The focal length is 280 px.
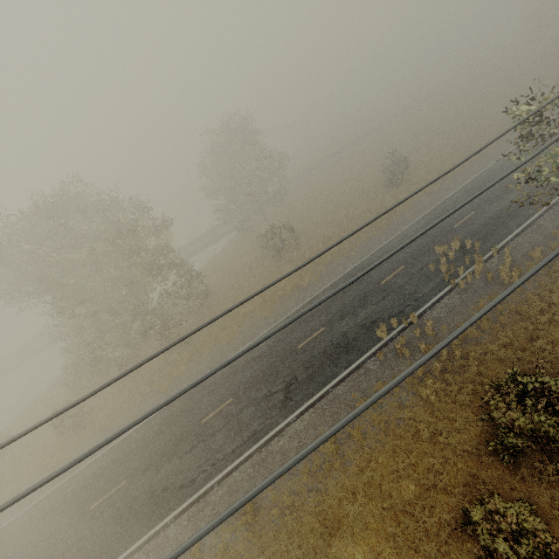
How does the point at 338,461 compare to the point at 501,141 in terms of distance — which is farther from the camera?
the point at 501,141

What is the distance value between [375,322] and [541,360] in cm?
844

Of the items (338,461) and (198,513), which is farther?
(198,513)

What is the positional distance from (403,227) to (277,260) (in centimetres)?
1253

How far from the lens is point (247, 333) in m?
22.4

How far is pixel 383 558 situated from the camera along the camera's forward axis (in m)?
9.65

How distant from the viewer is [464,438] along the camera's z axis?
1118 cm

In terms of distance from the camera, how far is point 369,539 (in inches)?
400

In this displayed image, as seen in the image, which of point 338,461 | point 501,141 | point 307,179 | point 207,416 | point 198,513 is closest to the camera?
point 338,461

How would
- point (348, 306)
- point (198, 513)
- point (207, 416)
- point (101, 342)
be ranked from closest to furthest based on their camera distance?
point (198, 513), point (207, 416), point (348, 306), point (101, 342)

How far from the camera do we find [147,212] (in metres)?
22.3

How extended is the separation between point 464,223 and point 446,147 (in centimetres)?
1749

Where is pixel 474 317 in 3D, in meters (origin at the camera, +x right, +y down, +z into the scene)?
(2.23, 0.43, 3.19)

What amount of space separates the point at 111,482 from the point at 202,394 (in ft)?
22.2

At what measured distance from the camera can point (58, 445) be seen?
21.1 meters

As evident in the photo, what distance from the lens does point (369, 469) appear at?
38.1 feet

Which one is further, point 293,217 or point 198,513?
point 293,217

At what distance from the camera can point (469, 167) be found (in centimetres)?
2738

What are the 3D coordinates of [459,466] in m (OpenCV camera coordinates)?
(6.87, 7.13, 10.64)
